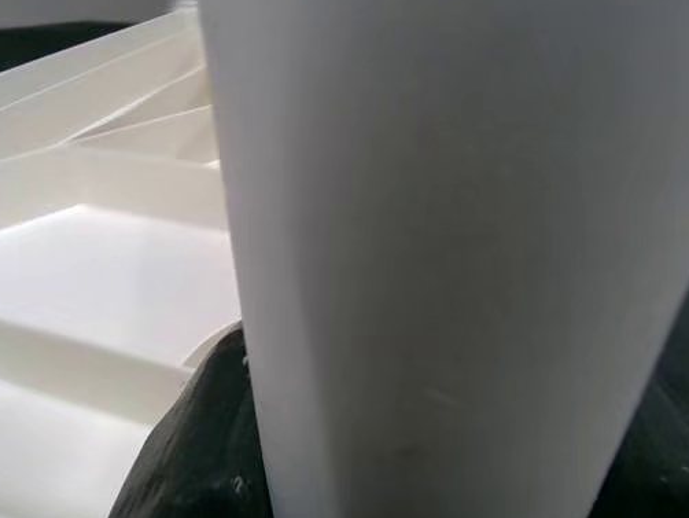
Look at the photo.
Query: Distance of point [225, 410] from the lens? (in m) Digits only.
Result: 0.062
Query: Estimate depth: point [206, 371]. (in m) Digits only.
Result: 0.068
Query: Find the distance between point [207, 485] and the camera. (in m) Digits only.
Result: 0.056
